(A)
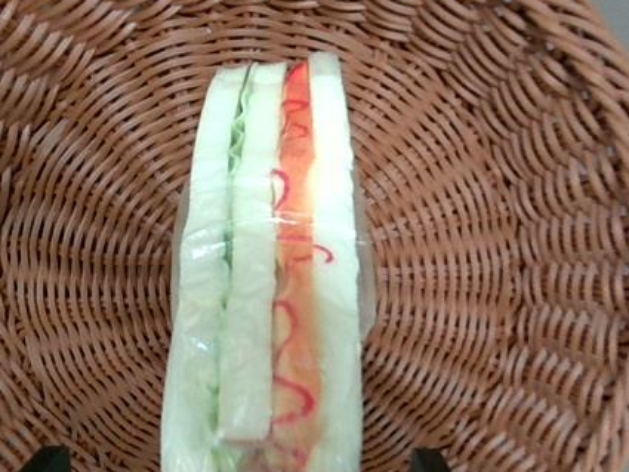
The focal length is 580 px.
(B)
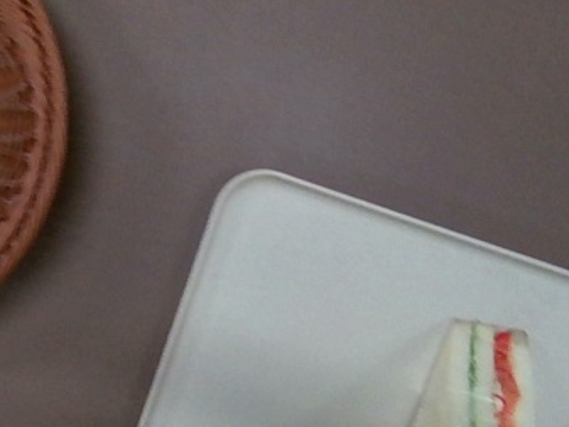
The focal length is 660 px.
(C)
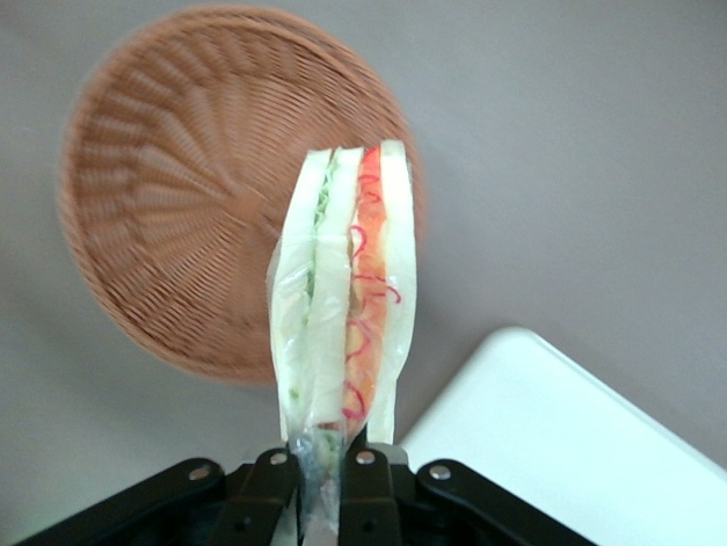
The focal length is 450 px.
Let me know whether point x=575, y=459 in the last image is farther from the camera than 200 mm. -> yep
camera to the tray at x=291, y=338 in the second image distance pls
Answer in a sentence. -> The camera's distance to the tray at x=291, y=338 in the second image comes out to 448 mm.
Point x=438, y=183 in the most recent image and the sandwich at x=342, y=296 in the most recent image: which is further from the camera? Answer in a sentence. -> When point x=438, y=183 in the most recent image and the sandwich at x=342, y=296 in the most recent image are compared by camera distance, the farther is point x=438, y=183 in the most recent image.
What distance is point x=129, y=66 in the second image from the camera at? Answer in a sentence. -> The z-distance from the camera to point x=129, y=66 in the second image is 450 mm.
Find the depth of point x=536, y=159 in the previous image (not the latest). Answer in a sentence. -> Point x=536, y=159 in the previous image (not the latest) has a depth from the camera of 451 mm.
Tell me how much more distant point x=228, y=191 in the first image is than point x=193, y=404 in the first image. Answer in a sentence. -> Depth-wise, point x=228, y=191 in the first image exceeds point x=193, y=404 in the first image by 28 mm.
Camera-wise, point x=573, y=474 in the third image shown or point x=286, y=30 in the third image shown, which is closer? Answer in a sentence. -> Of the two, point x=573, y=474 in the third image shown and point x=286, y=30 in the third image shown, the one nearest the camera is point x=286, y=30 in the third image shown.
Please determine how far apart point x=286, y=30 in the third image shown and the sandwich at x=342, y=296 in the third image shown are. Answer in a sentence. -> The actual distance between point x=286, y=30 in the third image shown and the sandwich at x=342, y=296 in the third image shown is close to 264 mm.
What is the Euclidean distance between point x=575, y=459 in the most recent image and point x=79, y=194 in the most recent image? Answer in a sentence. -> Taking depth into account, point x=575, y=459 in the most recent image and point x=79, y=194 in the most recent image are 502 mm apart.
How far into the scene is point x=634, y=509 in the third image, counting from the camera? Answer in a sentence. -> The camera's distance to point x=634, y=509 in the third image comes out to 426 mm.
